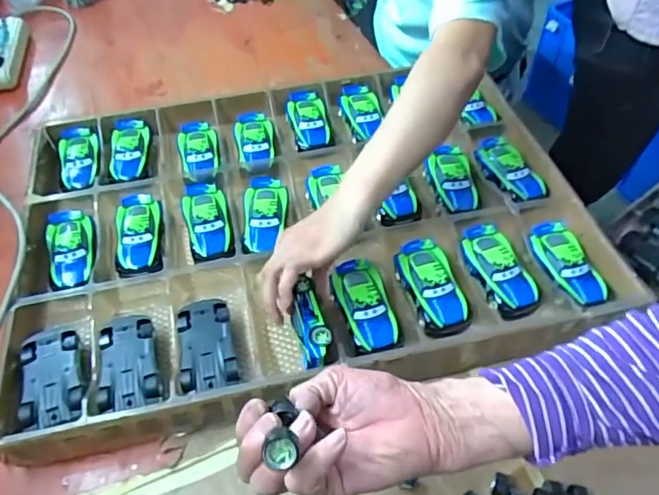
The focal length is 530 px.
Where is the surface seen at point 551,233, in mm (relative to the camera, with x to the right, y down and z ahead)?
(258, -17, 623)

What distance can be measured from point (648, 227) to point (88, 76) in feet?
3.37

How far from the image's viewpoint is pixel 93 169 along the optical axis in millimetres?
724

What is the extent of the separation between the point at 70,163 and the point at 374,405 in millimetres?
571

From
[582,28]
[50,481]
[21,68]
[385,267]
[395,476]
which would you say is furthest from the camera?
[21,68]

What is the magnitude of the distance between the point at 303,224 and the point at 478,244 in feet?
0.71

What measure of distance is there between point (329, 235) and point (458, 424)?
21.7cm

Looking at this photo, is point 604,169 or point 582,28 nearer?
point 582,28

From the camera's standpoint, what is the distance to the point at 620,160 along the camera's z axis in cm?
95.8

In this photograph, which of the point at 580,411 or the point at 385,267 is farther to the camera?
the point at 385,267

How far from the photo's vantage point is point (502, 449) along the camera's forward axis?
1.162ft

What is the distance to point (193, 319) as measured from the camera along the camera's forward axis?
0.56 meters

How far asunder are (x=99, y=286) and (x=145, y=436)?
0.17 m

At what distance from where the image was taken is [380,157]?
0.53 meters

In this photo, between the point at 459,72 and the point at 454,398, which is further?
the point at 459,72

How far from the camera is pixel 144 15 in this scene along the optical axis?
1037 mm

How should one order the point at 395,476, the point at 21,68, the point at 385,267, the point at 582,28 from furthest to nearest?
the point at 21,68, the point at 582,28, the point at 385,267, the point at 395,476

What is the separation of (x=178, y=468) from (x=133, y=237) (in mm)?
273

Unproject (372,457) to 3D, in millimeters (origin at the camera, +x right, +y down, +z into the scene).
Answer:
(27, 133, 336)

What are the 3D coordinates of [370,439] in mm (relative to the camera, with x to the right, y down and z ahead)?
(27, 125, 347)

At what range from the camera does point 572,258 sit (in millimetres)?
598

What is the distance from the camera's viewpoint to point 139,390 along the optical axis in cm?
50.8

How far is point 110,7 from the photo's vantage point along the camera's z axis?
1.08 metres
